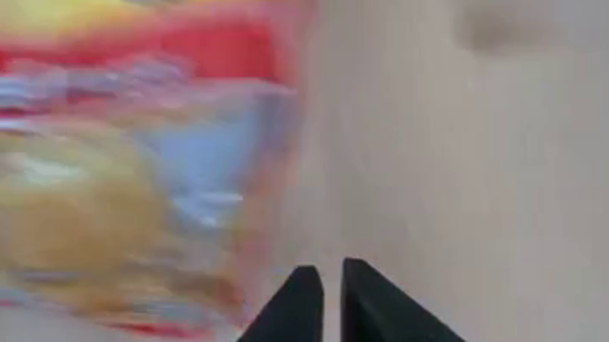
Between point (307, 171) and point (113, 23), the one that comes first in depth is point (113, 23).
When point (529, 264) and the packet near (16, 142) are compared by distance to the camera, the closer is the packet near (16, 142).
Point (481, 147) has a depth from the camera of 15 centimeters.
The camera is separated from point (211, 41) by 12 centimeters.
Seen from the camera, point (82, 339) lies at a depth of 14 centimeters.
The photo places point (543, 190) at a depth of 16 centimeters.
